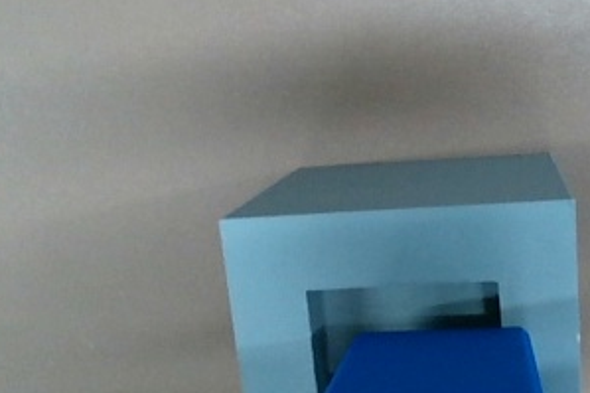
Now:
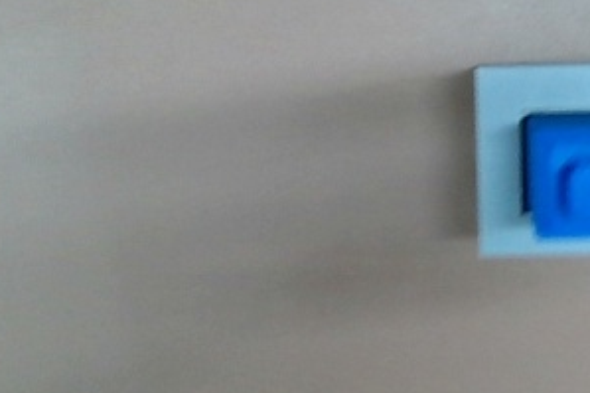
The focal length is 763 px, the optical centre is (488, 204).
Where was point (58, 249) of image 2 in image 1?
out of view
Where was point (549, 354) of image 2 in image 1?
out of view
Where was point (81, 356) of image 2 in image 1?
out of view
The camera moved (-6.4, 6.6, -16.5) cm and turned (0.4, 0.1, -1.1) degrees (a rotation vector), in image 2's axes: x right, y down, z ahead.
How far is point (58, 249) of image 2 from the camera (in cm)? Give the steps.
Match in image 1: out of view, so can't triangulate
Estimated depth ≈ 45.7 cm
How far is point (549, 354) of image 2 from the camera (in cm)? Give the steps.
Match in image 1: out of view, so can't triangulate
Estimated depth ≈ 47.0 cm
